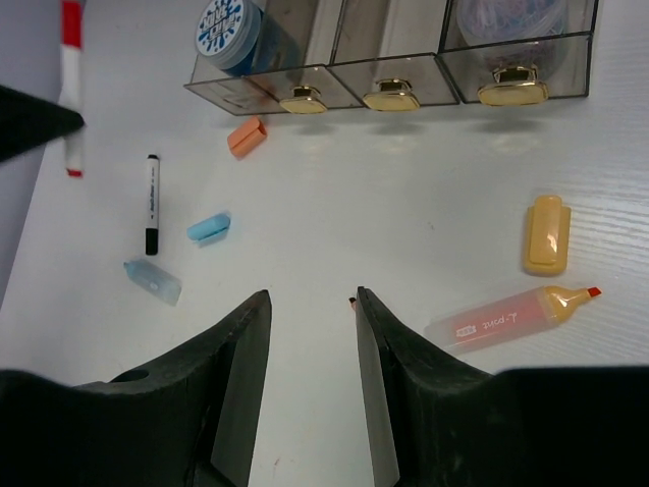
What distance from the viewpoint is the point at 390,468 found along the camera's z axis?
0.232 ft

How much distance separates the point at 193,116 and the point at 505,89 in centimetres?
34.4

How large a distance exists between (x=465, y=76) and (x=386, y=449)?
0.244 meters

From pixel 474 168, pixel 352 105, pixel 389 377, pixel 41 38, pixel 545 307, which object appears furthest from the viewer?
pixel 41 38

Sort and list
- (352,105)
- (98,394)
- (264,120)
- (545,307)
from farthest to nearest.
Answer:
1. (264,120)
2. (352,105)
3. (545,307)
4. (98,394)

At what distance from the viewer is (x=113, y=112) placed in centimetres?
55.6

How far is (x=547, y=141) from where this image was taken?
0.840ft

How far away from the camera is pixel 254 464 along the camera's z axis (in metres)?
0.334

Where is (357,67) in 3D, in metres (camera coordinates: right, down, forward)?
(0.022, -0.119, 0.273)

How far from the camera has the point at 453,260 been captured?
275mm

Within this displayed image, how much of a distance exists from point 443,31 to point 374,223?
0.138m

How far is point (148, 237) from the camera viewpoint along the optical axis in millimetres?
452

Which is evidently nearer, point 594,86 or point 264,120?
point 594,86

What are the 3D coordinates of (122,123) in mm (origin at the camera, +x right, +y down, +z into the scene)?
(-270, -160, 538)

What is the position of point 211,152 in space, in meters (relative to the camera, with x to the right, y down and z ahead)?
(-0.121, -0.097, 0.431)

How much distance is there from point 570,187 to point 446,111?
102mm

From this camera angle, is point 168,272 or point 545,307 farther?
point 168,272

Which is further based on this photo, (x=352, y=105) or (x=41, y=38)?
(x=41, y=38)

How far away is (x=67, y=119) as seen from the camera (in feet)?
0.909

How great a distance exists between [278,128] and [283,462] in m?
0.291

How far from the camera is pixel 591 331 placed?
0.742 ft

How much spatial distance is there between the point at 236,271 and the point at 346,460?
188mm

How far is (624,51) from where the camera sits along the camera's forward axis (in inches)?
9.50
